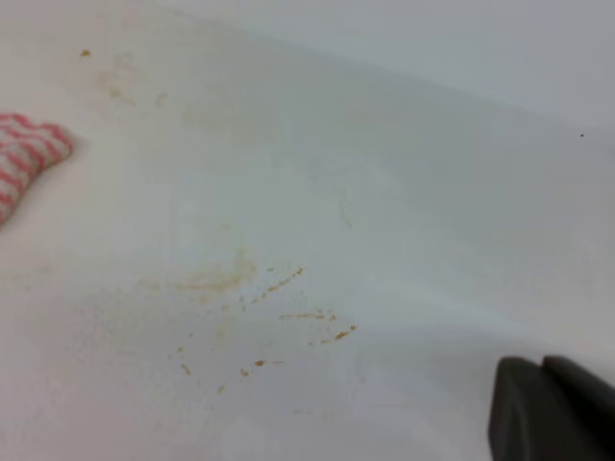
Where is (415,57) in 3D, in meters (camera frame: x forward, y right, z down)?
(0.471, 0.095, -0.153)

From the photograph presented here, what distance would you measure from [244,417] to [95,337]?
0.079 meters

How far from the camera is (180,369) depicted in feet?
0.874

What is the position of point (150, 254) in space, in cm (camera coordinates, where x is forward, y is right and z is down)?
(31.4, -7.9, 0.3)

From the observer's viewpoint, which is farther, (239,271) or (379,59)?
(379,59)

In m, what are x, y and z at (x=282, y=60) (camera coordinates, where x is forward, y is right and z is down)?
(0.501, -0.013, -0.159)

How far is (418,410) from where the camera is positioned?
262mm

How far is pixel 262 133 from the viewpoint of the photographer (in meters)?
0.422

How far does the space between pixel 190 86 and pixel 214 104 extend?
26 millimetres

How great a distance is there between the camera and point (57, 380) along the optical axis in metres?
0.250

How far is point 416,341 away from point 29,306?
18.5cm

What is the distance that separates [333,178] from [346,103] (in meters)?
0.097

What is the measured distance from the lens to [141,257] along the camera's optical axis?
31.1 centimetres

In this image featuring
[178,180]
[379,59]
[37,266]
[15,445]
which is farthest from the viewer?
[379,59]

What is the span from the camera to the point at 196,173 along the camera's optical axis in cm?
37.5

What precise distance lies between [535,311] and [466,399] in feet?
0.249

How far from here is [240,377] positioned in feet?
0.878

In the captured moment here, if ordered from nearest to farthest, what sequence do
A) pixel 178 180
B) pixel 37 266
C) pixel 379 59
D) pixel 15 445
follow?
pixel 15 445
pixel 37 266
pixel 178 180
pixel 379 59

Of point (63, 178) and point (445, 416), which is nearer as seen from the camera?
point (445, 416)

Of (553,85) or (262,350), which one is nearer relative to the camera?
(262,350)

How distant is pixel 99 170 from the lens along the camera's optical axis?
0.354 meters

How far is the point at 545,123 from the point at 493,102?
0.042 metres

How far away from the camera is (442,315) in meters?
0.304
